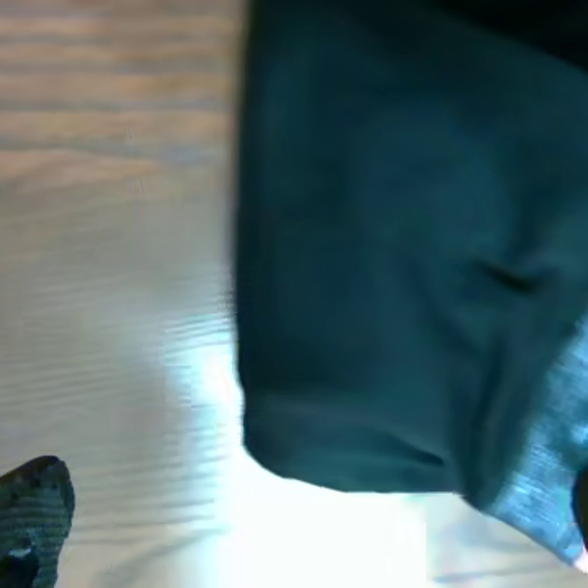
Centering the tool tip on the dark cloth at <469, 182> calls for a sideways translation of 0.06 m right.
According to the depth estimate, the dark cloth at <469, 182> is 0.22 m from the camera.
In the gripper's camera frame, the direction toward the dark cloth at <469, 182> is up.
